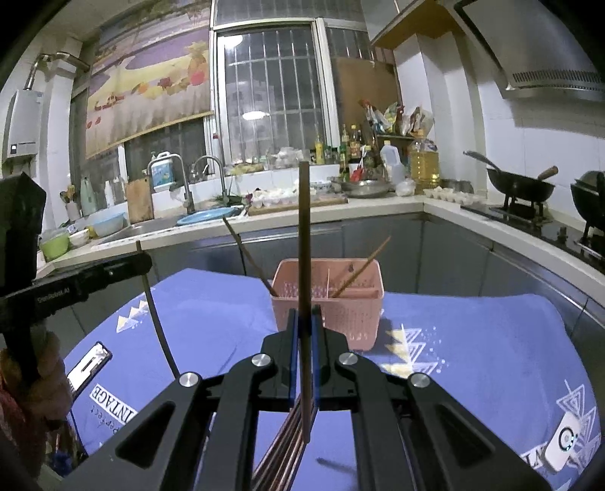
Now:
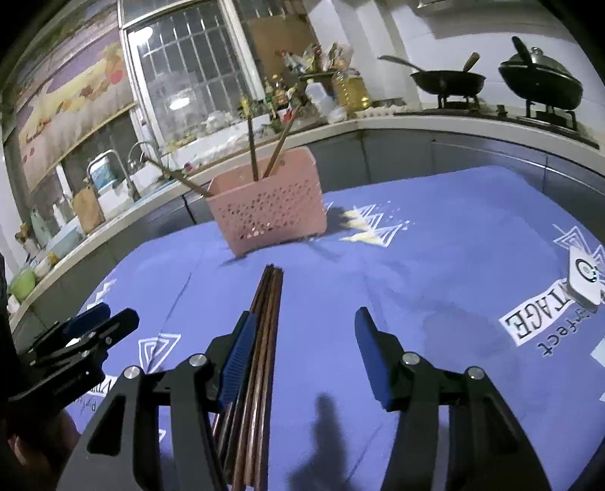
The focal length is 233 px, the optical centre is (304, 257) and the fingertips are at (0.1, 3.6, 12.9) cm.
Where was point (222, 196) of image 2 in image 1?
[286, 300]
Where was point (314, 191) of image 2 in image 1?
[375, 317]
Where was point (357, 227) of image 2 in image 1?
[399, 355]
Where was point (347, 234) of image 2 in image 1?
[389, 361]
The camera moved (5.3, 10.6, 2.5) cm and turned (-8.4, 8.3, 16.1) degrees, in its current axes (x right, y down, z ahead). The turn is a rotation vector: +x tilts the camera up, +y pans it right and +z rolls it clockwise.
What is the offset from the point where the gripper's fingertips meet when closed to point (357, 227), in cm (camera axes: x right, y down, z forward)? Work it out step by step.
Match in image 1: (399, 355)
Lens distortion: too large to triangulate
Estimated depth: about 33.6 cm
Right of the camera: about 7.9 cm
Down from the camera: about -4.5 cm
Offset = (right, down, depth) - fingertips = (7.9, -4.5, 33.6) - (0.1, 3.6, 12.9) = (7.8, -8.1, 20.7) cm
If I closed now, would that point be between the fingertips? no
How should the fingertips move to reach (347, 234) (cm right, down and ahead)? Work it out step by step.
Match in image 1: (389, 361)
Lens distortion: too large to triangulate
Estimated depth: about 32.6 cm
Right of the camera: about 6.2 cm
Down from the camera: about -3.3 cm
Offset = (right, down, depth) - fingertips = (6.2, -3.3, 32.6) - (0.1, 3.6, 12.9) = (6.1, -6.9, 19.7) cm
If I closed now, would that point be between the fingertips? no
